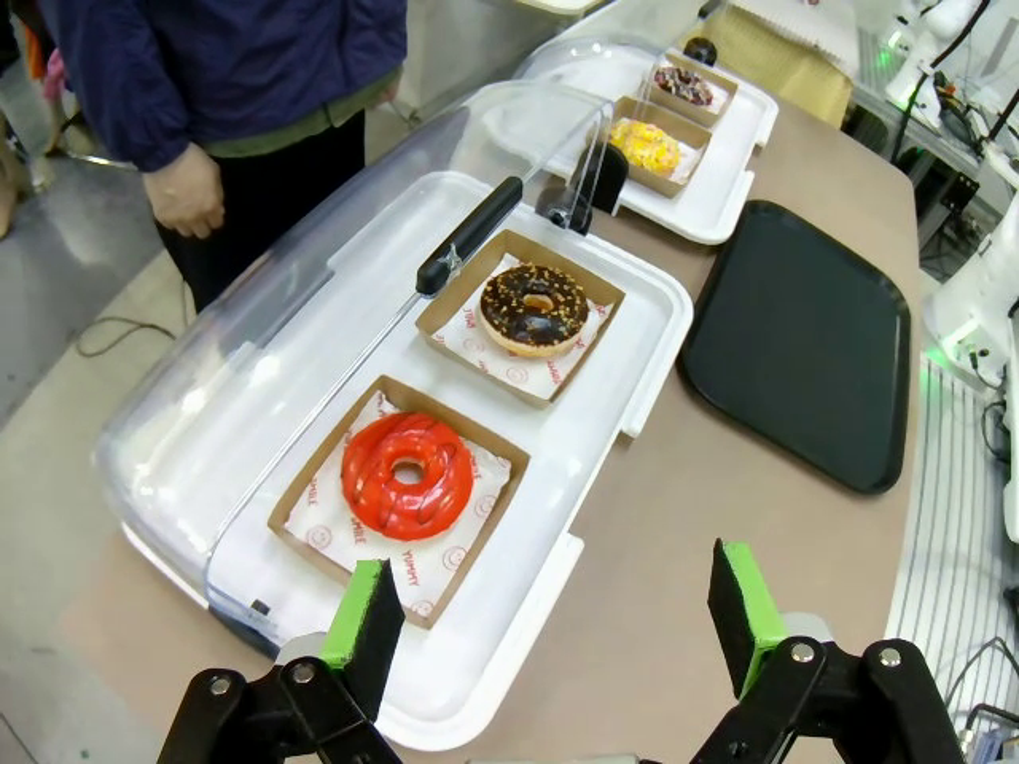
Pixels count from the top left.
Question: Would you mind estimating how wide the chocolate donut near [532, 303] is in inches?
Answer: 3.6 inches

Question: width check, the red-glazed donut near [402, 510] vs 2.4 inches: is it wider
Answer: yep

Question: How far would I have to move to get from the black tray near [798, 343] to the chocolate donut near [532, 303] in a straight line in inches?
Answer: 11.5 inches

